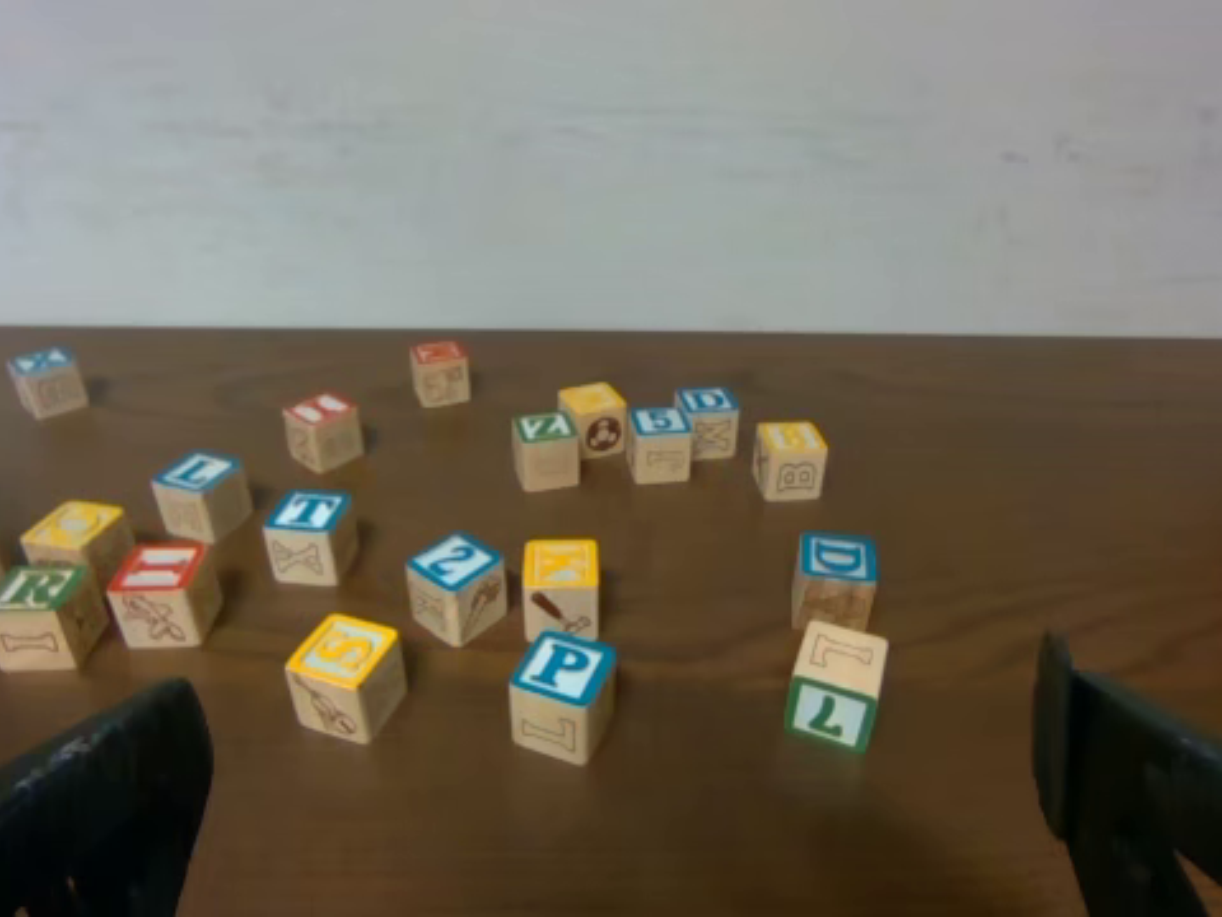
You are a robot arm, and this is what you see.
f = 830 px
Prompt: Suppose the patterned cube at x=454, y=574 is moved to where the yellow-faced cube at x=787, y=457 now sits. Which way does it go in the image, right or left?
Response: right

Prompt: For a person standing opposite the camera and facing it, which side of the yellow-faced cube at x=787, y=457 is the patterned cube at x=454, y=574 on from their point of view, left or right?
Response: right

